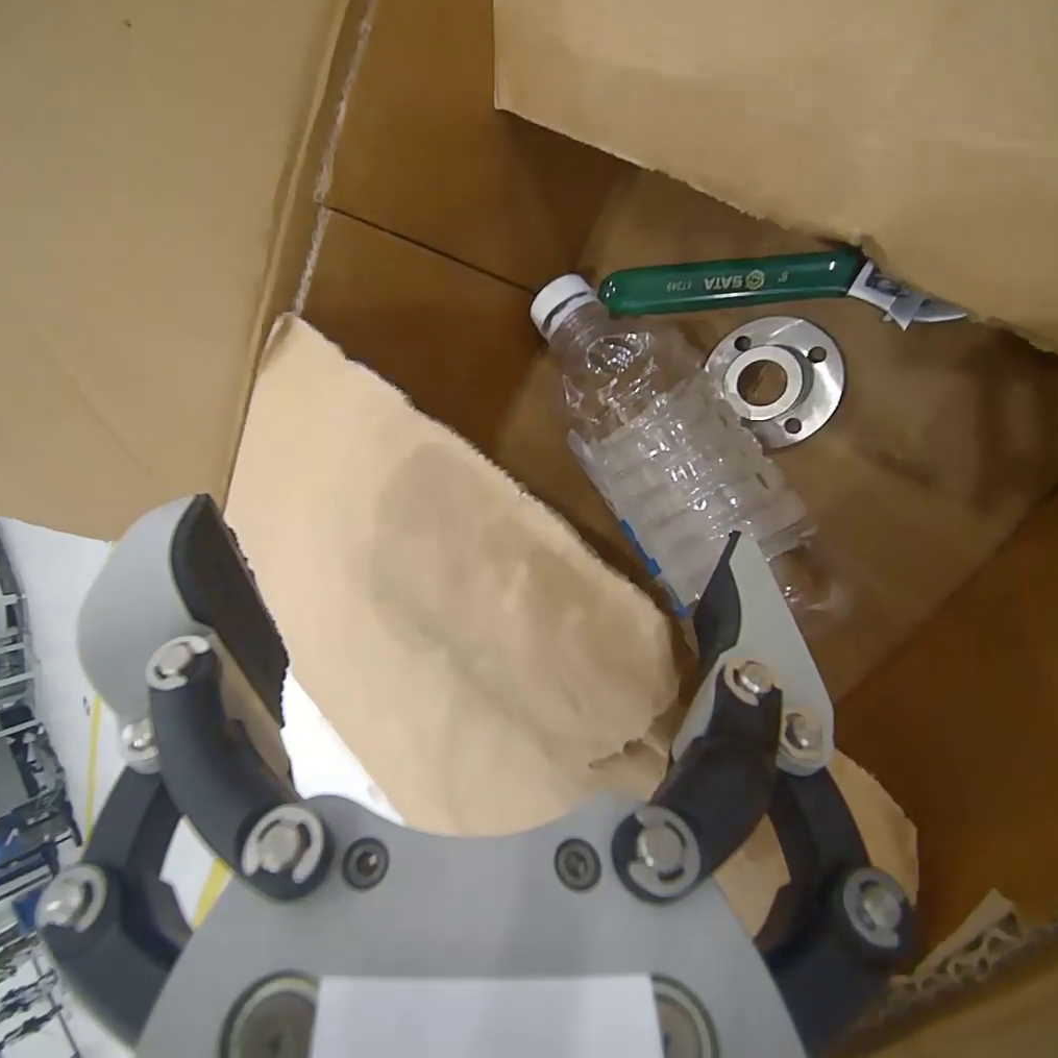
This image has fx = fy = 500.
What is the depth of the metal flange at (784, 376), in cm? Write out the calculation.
Physical span ≈ 5.6 cm
Edge pixels: (743, 324), (823, 426)
Span in pixels = √((823 - 743)² + (426 - 324)²) = 130 px
Depth = focal length × physical span / span in pixels = 500 × 5.6 / 130 = 21.5 cm
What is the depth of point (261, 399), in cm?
19.0
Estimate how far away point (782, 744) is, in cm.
7.8
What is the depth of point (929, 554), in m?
0.191
